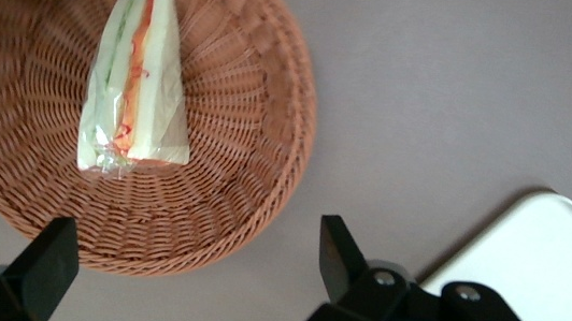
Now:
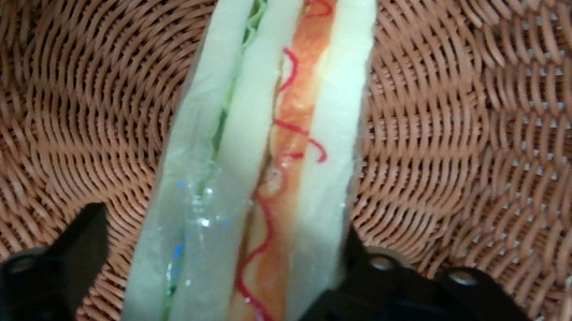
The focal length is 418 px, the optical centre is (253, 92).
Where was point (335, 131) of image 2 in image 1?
[150, 67]
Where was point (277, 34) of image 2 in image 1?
[129, 36]
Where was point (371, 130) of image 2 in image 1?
[200, 78]
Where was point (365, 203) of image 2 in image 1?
[211, 118]
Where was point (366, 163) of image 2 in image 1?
[206, 96]
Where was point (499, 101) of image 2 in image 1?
[256, 50]
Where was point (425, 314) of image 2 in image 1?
on the gripper
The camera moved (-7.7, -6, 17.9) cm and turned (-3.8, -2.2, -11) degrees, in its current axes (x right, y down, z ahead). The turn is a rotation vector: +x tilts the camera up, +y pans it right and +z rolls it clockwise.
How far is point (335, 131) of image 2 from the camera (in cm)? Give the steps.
Match in image 1: (150, 67)
Lens distortion: small
With the camera's turn undone = (150, 67) rotated by (3.8, 2.2, 11) degrees = (175, 22)
Parallax in x = 175 - 335 = -160 px
Pixels from centre = 175 - 253 = -78 px
Depth = (focal length * move right - pixels from centre * move ahead) / parallax = (418 * (-7.7) - (-78) * 17.9) / (-160) = (-3218.6 - (-1396.2)) / (-160) = -1822.4 / (-160) = 11.4 cm
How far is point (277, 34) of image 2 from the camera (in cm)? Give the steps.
Match in image 1: (129, 36)
Lens distortion: small
With the camera's turn undone = (129, 36) rotated by (3.8, 2.2, 11) degrees = (160, -13)
Parallax in x = 160 - 277 = -117 px
Pixels from centre = 160 - 253 = -93 px
Depth = (focal length * move right - pixels from centre * move ahead) / parallax = (418 * (-7.7) - (-93) * 17.9) / (-117) = (-3218.6 - (-1664.7)) / (-117) = -1553.9 / (-117) = 13.3 cm
